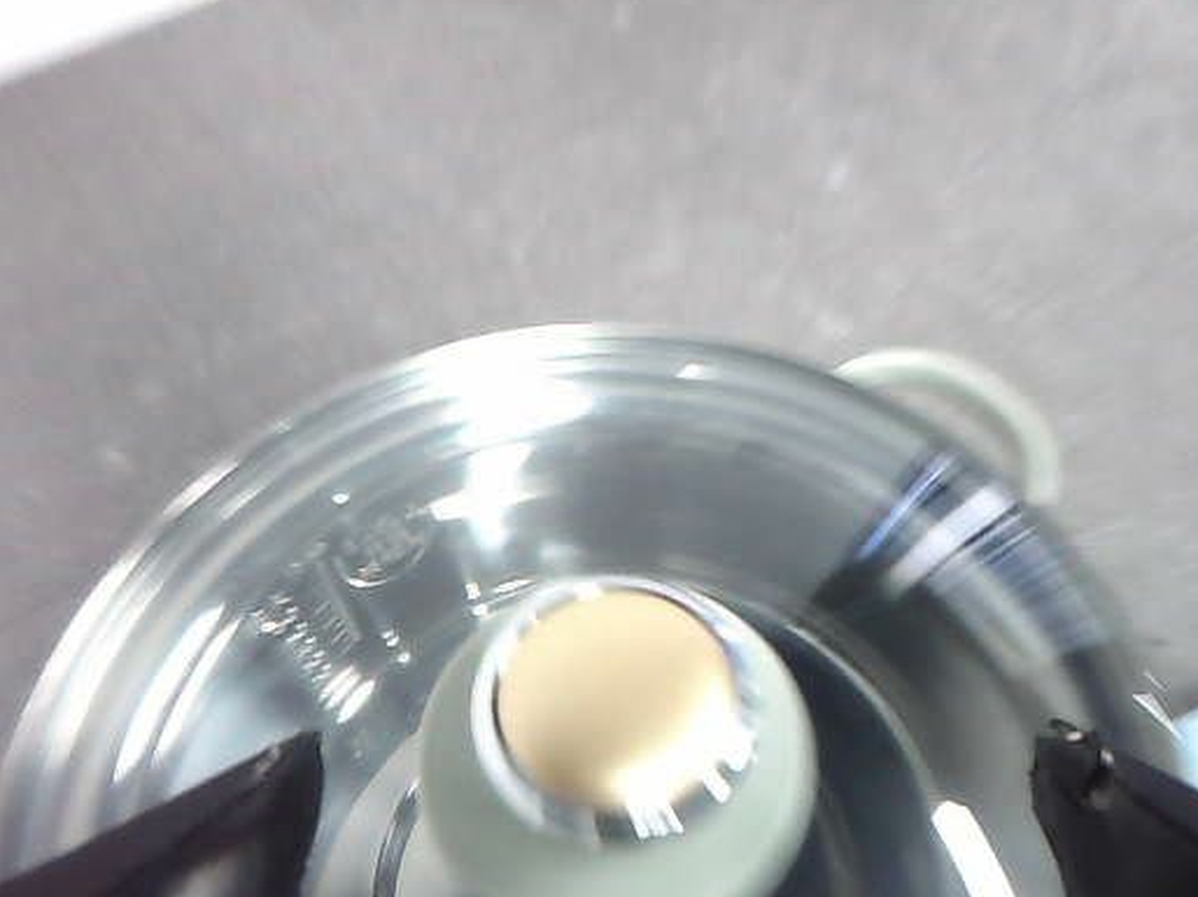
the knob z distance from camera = 169 mm
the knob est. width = 38 mm
